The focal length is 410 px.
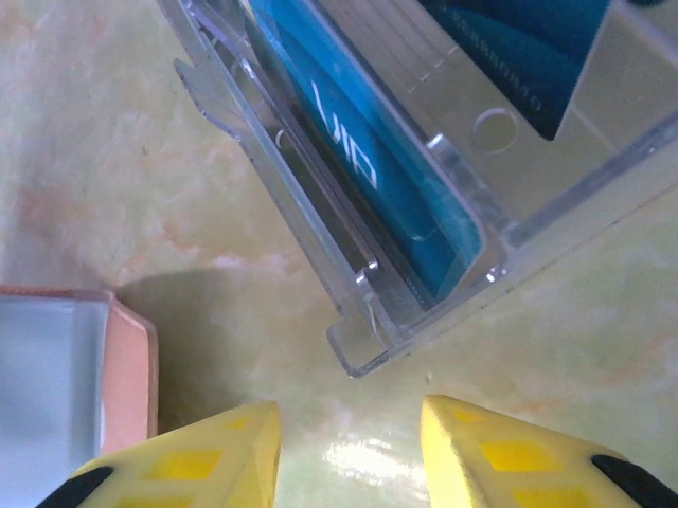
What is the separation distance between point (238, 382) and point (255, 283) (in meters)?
0.04

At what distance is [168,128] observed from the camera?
0.17m

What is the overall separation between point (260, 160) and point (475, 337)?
9.4 cm

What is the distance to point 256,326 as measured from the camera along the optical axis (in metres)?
0.15

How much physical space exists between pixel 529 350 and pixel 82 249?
21.2 cm

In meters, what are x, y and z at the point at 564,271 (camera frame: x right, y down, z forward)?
(0.053, 0.004, 0.099)

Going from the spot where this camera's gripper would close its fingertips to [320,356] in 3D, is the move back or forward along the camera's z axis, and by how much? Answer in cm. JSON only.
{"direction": "forward", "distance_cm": 4.2}

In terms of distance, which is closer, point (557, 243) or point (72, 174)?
point (557, 243)

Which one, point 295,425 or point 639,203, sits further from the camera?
point 295,425

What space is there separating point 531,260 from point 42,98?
270 millimetres

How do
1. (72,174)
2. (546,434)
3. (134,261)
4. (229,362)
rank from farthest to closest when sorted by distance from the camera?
(72,174) > (134,261) > (229,362) > (546,434)

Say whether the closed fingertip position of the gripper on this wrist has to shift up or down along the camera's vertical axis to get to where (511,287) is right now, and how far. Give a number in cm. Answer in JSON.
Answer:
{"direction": "up", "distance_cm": 2.8}

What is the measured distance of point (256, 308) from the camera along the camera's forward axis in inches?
5.85

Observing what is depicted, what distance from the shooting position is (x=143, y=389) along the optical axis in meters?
0.14

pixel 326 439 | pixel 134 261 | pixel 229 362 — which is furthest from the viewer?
pixel 134 261

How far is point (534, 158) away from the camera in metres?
0.10

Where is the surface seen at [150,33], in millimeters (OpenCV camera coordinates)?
(-85, -99, 182)

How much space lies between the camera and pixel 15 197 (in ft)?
0.82

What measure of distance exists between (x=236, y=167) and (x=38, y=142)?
6.35 inches

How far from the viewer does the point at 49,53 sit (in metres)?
0.23

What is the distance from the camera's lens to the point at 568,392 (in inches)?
3.85

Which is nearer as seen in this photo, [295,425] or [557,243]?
[557,243]

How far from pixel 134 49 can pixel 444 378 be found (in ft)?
0.64

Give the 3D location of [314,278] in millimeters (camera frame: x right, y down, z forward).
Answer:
(-9, 8, 136)

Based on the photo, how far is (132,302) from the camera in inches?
7.38

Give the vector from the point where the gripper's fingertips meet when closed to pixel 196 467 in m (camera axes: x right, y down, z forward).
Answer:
(-0.025, -0.002, -0.028)

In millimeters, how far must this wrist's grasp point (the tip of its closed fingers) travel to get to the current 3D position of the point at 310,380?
45
